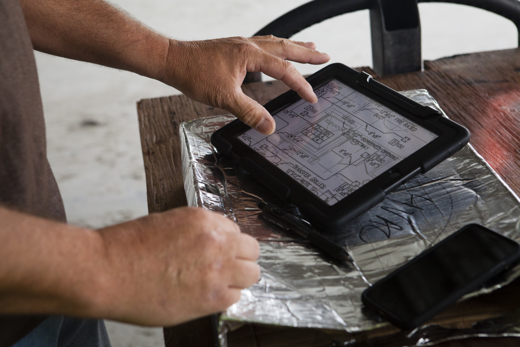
the tablet screen seen at <338, 140> span across (cm): 12.6
the tablet screen seen at <338, 140> to the tablet seen at <342, 145> straight line (cm): 0.9
the tablet seen at <342, 145> est. width (cm): 16.5
length of the tablet seen at <342, 145> (cm): 26.1
